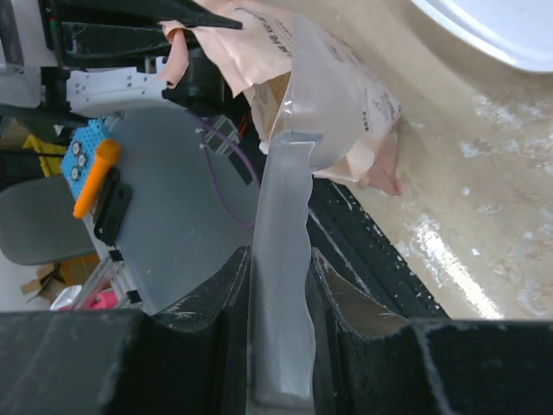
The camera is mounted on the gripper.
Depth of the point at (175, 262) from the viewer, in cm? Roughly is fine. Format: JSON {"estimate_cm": 66}
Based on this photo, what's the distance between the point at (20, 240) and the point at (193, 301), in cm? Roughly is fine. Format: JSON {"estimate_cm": 144}
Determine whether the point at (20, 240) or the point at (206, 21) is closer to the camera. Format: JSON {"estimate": "point at (206, 21)"}
